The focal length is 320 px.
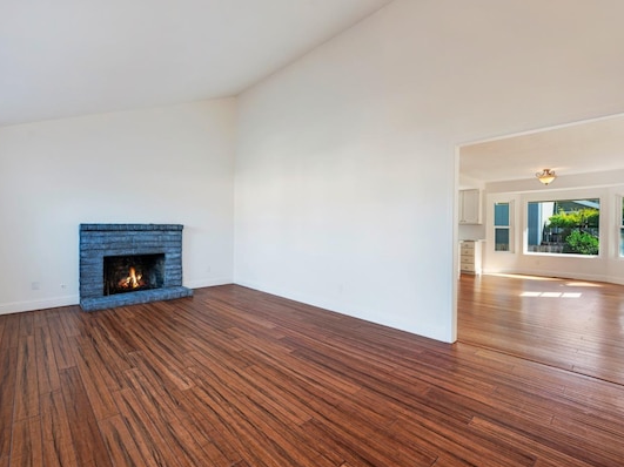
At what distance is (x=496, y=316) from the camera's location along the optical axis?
4336mm

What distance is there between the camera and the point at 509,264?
884 cm

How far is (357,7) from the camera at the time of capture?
3.69 metres

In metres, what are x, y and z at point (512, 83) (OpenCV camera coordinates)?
(1.71, -1.28, 2.80)

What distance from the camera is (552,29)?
257 centimetres

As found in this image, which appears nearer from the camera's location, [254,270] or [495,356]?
[495,356]

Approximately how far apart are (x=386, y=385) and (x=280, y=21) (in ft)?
12.4

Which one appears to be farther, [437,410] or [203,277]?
[203,277]

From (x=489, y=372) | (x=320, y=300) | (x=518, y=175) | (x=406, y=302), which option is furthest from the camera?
(x=518, y=175)

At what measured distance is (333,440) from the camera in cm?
179

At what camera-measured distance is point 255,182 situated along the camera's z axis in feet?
19.1

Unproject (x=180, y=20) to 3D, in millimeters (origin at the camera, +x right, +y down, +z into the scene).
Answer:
(-1185, -1915, 2865)

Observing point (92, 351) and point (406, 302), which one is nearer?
point (92, 351)

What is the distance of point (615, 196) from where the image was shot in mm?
7333

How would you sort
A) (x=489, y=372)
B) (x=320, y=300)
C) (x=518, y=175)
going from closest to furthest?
(x=489, y=372), (x=320, y=300), (x=518, y=175)

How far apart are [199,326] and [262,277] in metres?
2.07

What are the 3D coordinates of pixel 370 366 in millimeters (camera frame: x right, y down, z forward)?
(485, 1111, 2723)

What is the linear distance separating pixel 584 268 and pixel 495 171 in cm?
318

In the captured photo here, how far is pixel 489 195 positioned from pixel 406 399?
27.5 feet

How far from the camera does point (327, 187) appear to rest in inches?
177

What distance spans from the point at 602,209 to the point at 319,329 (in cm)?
775

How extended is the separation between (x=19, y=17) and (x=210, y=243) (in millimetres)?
4405

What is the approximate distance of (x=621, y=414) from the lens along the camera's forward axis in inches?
82.7
